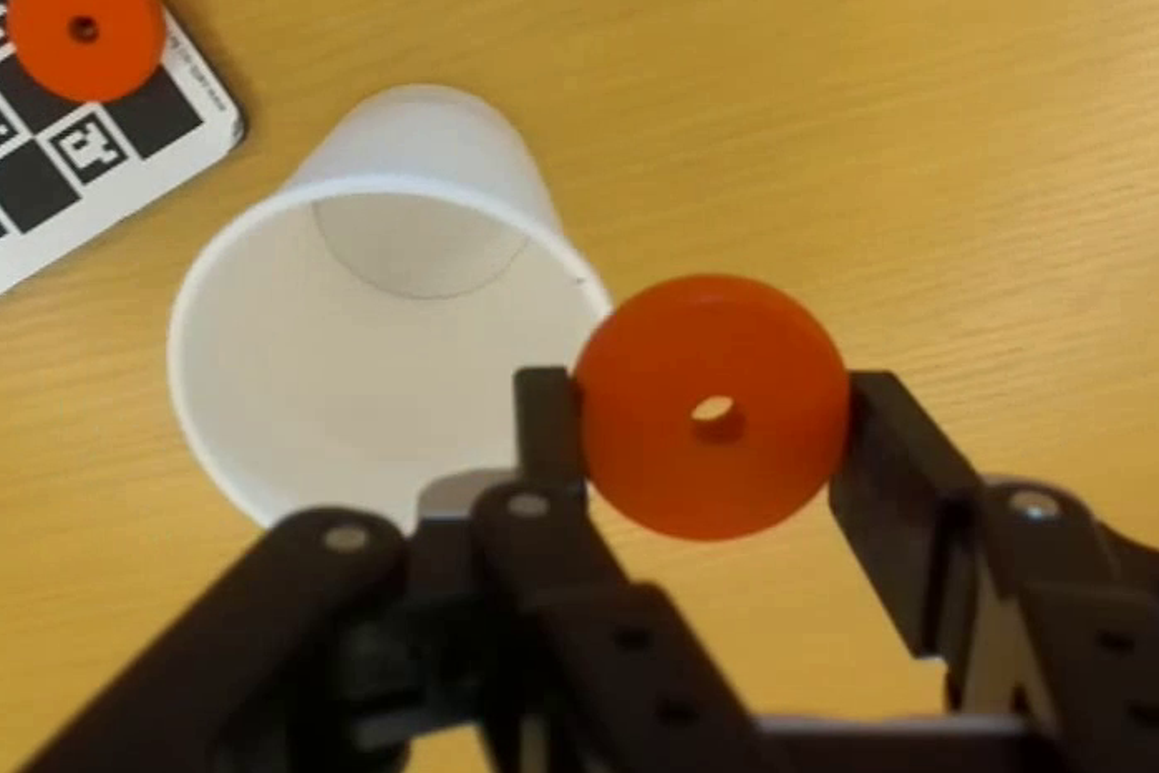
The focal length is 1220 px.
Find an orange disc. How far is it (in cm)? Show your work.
Location: (677, 375)
Edges: (702, 276), (729, 540)
Apparent size = sqrt((729 - 702)^2 + (540 - 276)^2) = 265 px
True size ≈ 3.6 cm
Depth = focal length * true size / apparent size = 1220 * 3.6 / 265 = 16.6 cm
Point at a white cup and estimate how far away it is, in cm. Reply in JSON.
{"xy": [370, 342], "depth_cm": 31.8}
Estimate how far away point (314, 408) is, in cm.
27.9
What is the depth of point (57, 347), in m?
0.355
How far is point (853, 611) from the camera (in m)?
0.395
